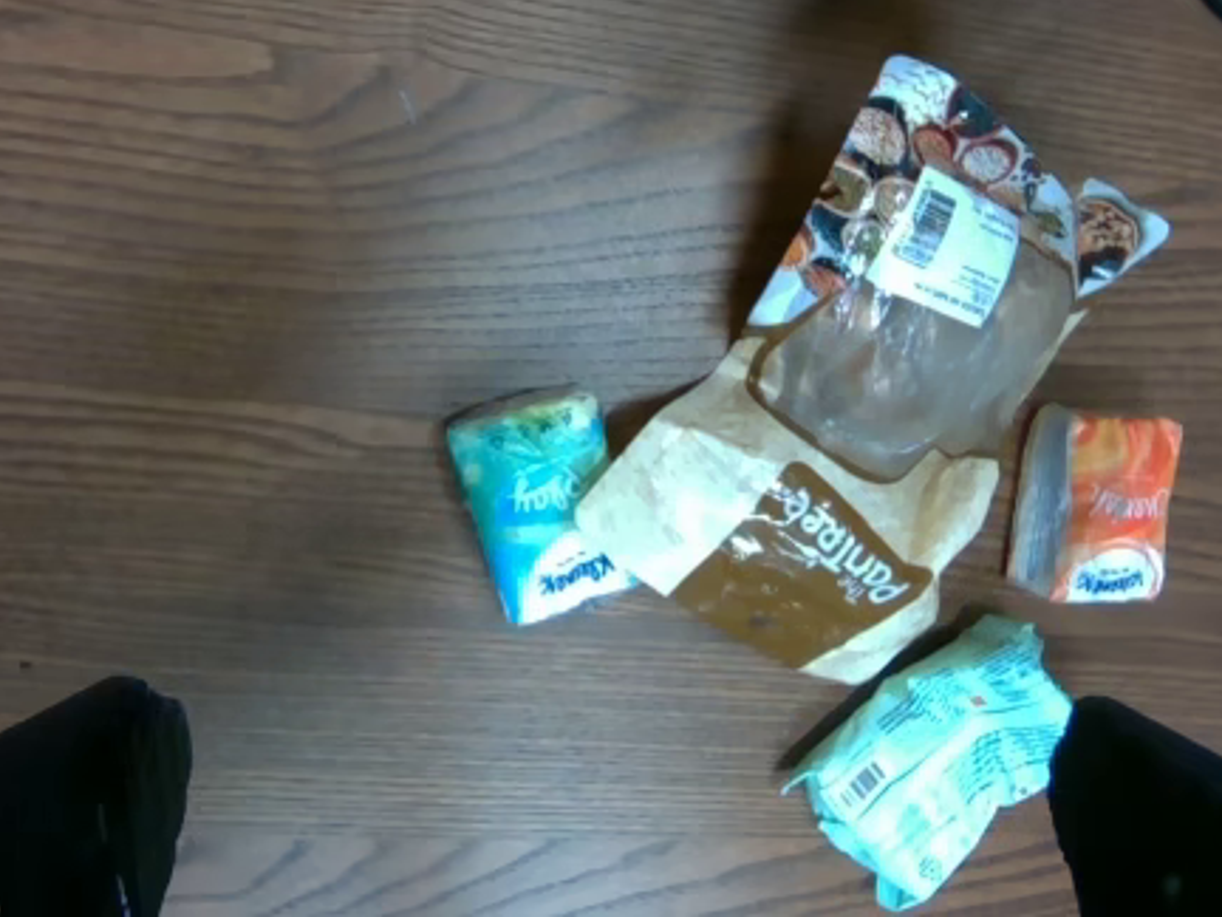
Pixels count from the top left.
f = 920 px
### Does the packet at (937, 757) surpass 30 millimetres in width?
Yes.

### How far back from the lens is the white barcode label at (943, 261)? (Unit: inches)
12 inches.

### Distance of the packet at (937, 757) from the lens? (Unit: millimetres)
359 millimetres.

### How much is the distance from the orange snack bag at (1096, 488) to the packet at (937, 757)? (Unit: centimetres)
12 centimetres.

